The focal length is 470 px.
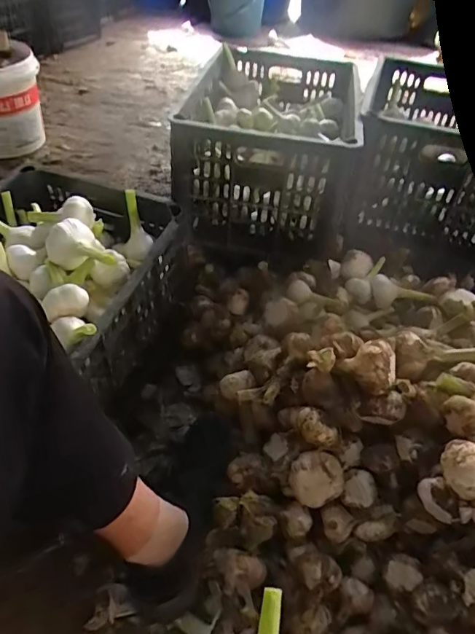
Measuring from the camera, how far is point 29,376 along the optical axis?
0.35m

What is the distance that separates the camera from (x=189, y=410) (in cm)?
78.3

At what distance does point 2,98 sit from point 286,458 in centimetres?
86.8

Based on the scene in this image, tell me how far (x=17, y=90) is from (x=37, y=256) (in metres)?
0.49

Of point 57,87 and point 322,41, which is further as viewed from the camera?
point 322,41

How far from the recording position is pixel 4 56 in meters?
0.97

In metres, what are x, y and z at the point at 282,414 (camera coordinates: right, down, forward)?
(0.062, 0.135, 0.650)

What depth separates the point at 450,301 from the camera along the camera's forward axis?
0.76m

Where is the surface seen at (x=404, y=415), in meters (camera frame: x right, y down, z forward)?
(0.202, 0.119, 0.566)

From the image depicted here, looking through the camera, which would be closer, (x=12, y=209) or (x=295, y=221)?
(x=12, y=209)

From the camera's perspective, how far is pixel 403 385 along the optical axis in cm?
51.8

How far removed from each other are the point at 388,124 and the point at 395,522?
606mm

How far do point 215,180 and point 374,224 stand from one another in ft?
1.08

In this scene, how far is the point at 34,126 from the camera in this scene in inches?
39.17

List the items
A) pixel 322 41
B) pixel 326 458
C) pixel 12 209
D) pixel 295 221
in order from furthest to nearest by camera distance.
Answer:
pixel 322 41 > pixel 295 221 > pixel 12 209 > pixel 326 458

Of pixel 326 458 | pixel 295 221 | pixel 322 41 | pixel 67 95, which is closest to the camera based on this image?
pixel 326 458

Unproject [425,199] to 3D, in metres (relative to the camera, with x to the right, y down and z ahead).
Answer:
(0.343, -0.215, 0.857)

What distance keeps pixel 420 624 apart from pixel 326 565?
11.3cm

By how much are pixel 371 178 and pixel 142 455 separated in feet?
2.02

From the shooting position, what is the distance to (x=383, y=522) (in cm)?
55.9

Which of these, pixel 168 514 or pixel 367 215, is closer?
pixel 168 514

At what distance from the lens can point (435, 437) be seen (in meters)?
0.56

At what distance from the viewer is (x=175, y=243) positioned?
73.4 centimetres
